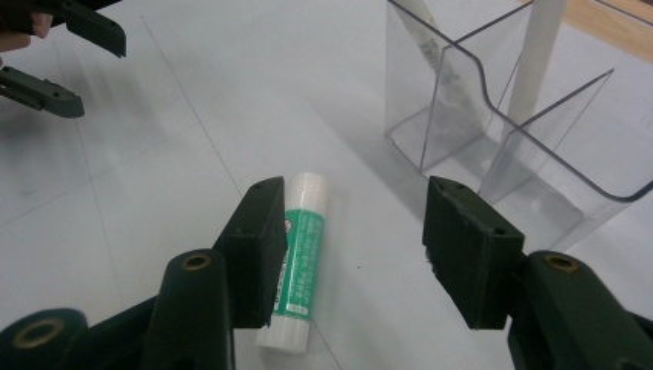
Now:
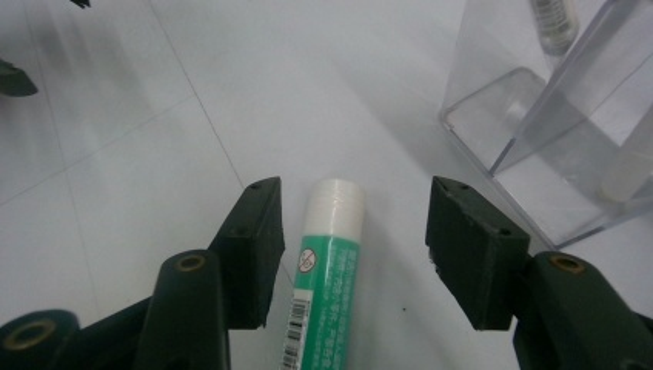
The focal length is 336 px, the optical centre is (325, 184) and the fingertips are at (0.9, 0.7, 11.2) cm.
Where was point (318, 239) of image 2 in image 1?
[293, 213]
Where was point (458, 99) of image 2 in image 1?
[397, 121]
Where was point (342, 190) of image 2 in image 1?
[311, 179]
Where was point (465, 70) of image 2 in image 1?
[397, 98]
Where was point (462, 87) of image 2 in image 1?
[399, 112]
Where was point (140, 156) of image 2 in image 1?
[155, 169]
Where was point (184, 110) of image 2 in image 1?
[190, 134]
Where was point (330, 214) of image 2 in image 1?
[300, 195]
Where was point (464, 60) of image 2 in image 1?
[395, 92]
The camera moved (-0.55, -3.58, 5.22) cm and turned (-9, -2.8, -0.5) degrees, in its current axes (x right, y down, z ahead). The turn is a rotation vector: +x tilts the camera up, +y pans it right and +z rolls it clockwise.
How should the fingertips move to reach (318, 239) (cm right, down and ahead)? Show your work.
Match in image 1: (293, 213)
Lens distortion: small
Without the rotation = (293, 213) rotated by (9, 2.8, 0.5) degrees = (310, 160)
Shift in y = 160 − 239 = -79 px
Pixels from centre = 160 − 184 = -24 px
Depth = (focal length × move down − pixels from centre × move ahead) ÷ shift = (336 × (-3.58) − (-24) × 5.22) ÷ (-79) = (-1202.88 − (-125.28)) ÷ (-79) = -1077.6 ÷ (-79) = 13.6 cm
Right of the camera = (x − centre x) × depth ÷ focal length = (318 − 325) × 13.6 ÷ 336 = -0.3 cm
Down from the camera = (y − centre y) × depth ÷ focal length = (239 − 184) × 13.6 ÷ 336 = 2.2 cm
From the fingertips = (right, down, depth) − fingertips = (-0.3, 2.2, 13.6) − (0.9, 0.7, 11.2) = (-1.2, 1.5, 2.4) cm
Between the fingers? no
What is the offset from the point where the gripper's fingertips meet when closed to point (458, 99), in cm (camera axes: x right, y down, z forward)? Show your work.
Match in image 1: (397, 121)
Lens distortion: small
Without the rotation = (397, 121) rotated by (9, 2.8, 0.5) degrees = (419, 64)
Shift in x = 419 − 458 = -39 px
Pixels from centre = 419 − 325 = 94 px
Depth = (focal length × move right − pixels from centre × move ahead) ÷ shift = (336 × (-0.55) − 94 × 5.22) ÷ (-39) = (-184.8 − 490.68) ÷ (-39) = -675.48 ÷ (-39) = 17.3 cm
Right of the camera = (x − centre x) × depth ÷ focal length = (458 − 325) × 17.3 ÷ 336 = 6.8 cm
Down from the camera = (y − centre y) × depth ÷ focal length = (99 − 184) × 17.3 ÷ 336 = -4.4 cm
From the fingertips = (right, down, depth) − fingertips = (6.8, -4.4, 17.3) − (0.9, 0.7, 11.2) = (5.9, -5.1, 6.1) cm
Between the fingers? no
